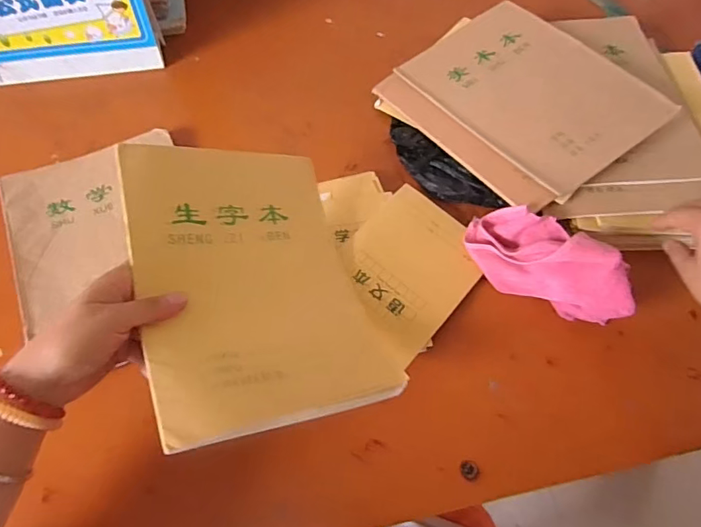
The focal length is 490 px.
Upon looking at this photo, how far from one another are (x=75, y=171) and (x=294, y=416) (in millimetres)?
391

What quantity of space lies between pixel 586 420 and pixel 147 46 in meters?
0.64

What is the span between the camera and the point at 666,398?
447 mm

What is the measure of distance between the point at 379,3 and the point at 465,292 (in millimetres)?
455

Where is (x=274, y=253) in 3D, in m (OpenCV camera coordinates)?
(-0.069, -0.009, 0.447)

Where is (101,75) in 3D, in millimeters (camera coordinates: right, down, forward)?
(-321, -242, 634)

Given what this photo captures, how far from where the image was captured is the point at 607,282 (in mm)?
431

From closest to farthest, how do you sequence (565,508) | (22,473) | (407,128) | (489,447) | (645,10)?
(22,473) → (489,447) → (407,128) → (645,10) → (565,508)

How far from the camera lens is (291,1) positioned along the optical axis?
69.7cm

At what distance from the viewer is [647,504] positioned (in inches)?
37.36

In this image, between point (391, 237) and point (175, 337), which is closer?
point (175, 337)

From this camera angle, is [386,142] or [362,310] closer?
[362,310]

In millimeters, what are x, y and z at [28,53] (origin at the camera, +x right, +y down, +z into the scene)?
(-387, -252, 591)

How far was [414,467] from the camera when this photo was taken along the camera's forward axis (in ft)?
1.38

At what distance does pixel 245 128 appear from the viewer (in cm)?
59.5

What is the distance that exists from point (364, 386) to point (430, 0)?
0.57m

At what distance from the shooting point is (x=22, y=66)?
60.6 centimetres

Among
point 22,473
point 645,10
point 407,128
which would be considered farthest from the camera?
point 645,10

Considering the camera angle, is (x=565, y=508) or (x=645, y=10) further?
(x=565, y=508)

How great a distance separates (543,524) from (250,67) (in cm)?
107.0

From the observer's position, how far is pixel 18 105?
599mm

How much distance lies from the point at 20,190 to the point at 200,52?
28.6cm

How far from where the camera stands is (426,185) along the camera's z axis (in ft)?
1.77
